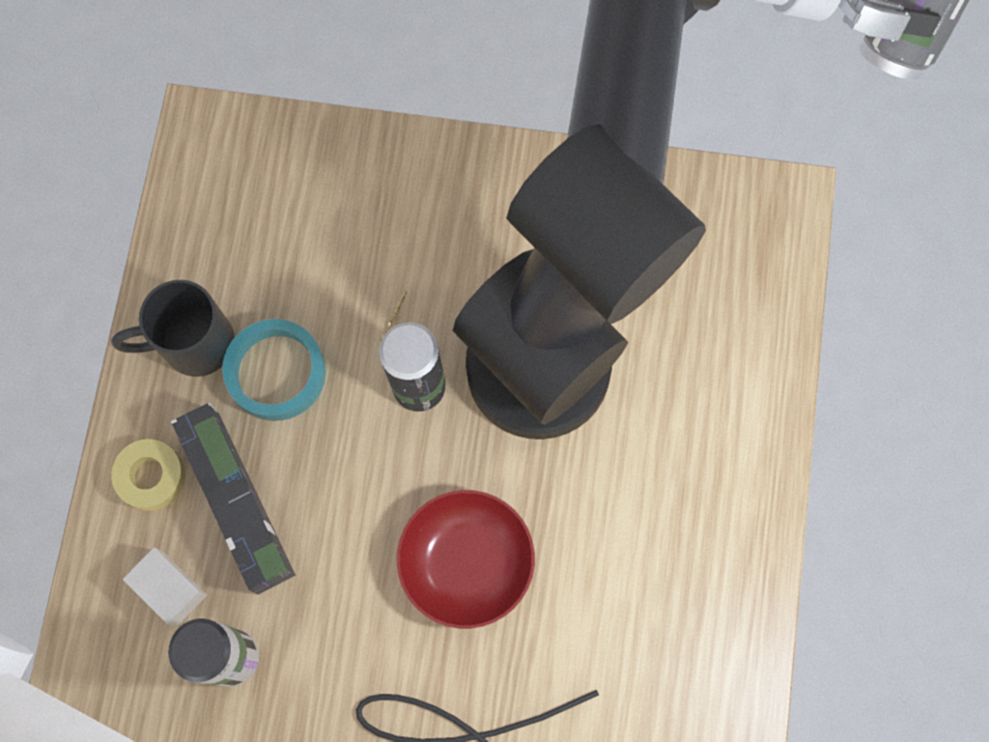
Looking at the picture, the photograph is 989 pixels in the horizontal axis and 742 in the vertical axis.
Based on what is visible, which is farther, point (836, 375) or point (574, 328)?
point (836, 375)

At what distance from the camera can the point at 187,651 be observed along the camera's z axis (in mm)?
1109

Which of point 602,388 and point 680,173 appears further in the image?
point 680,173

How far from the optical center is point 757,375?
4.266 feet

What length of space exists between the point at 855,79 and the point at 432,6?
0.795 metres

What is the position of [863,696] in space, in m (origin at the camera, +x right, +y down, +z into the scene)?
(0.598, 0.526, 2.137)

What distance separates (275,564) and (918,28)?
0.785m

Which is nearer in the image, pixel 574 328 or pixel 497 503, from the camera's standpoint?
pixel 574 328

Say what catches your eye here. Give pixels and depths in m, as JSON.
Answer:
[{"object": "box", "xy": [233, 499], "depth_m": 1.231}, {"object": "jar", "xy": [913, 47], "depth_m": 1.278}]

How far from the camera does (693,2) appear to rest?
46.92 inches

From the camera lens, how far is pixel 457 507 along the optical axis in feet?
4.117

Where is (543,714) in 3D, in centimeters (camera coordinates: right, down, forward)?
(4.5, 31.6, 121.5)

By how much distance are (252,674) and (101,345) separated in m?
1.226

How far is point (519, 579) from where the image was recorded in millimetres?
1235

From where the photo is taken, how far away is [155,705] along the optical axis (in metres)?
1.229

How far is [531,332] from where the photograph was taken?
112.8cm

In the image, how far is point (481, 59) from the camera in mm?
2446

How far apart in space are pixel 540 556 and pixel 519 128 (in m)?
0.444
